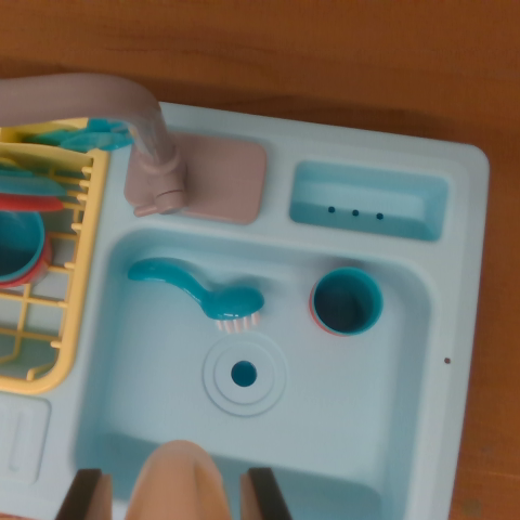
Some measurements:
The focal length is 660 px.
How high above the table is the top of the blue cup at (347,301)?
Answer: Approx. 3.9 inches.
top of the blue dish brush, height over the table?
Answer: Approx. 3.0 inches.
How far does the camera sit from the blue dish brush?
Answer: Approx. 17.2 inches.
